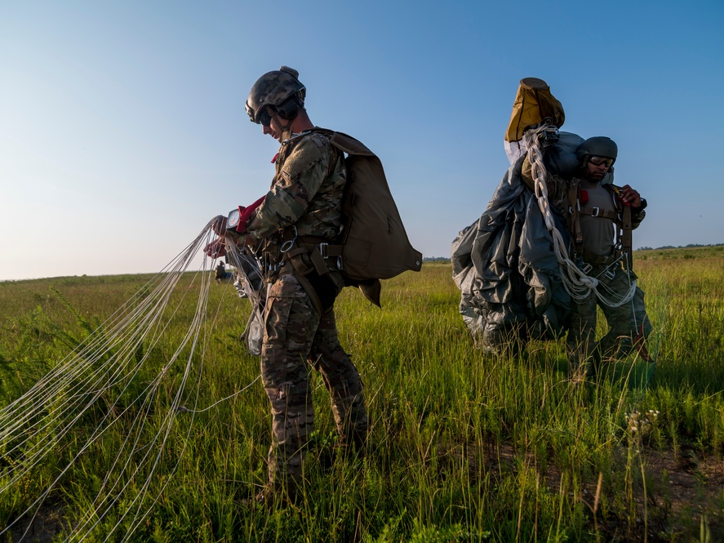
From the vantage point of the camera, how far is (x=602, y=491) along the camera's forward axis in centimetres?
225

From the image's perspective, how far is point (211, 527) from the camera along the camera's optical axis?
2.07 metres

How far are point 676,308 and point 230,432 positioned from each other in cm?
650

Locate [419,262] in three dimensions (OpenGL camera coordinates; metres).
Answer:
(0.37, 0.06, -2.75)

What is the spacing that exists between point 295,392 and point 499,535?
3.94 ft

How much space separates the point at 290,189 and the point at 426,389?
220 cm

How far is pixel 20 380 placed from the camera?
3.33m

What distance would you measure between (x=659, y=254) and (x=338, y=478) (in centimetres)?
4953

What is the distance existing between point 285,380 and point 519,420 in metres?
1.89

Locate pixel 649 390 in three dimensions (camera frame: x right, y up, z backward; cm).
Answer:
(239, -99, -351)

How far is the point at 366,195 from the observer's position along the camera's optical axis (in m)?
2.53

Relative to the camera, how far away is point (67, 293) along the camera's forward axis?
15172mm

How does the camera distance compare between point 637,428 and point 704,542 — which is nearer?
point 704,542

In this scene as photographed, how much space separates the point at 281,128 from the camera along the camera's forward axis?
2.64 metres

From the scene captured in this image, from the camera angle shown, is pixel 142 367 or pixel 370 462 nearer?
pixel 370 462

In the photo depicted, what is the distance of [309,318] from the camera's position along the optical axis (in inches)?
94.3

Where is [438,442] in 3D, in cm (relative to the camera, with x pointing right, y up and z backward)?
(54, -120, -293)

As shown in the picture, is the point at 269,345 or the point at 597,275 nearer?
the point at 269,345

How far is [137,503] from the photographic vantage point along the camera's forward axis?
228 centimetres

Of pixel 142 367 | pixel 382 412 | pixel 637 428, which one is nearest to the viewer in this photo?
pixel 637 428

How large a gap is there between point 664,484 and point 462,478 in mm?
1051

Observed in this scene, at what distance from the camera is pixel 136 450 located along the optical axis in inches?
110

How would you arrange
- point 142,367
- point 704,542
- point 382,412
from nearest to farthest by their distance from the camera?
point 704,542, point 382,412, point 142,367
